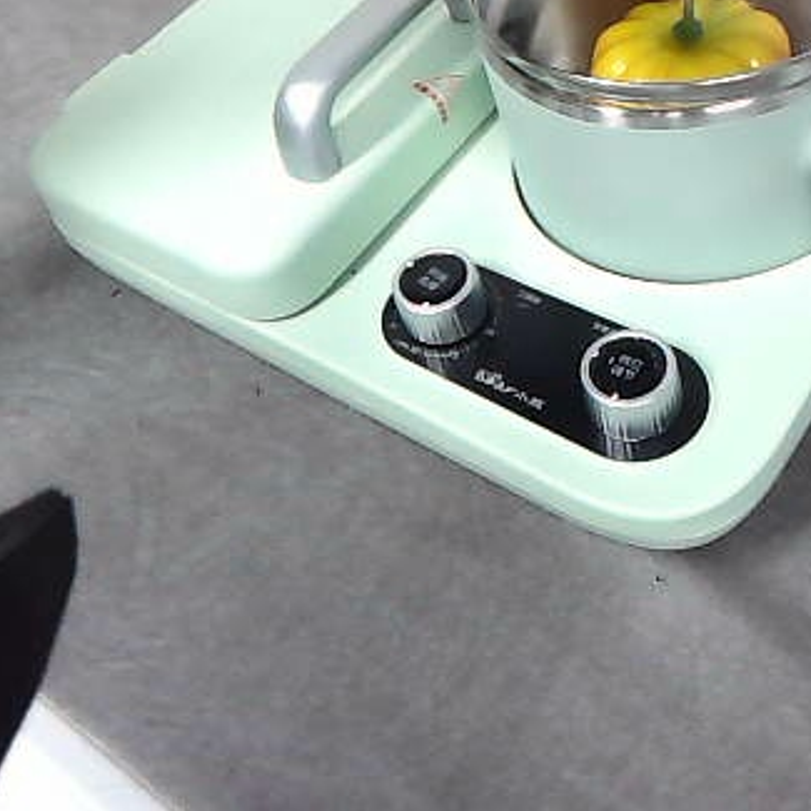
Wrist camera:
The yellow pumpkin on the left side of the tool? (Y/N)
N

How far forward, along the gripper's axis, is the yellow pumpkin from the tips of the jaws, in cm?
32.7cm

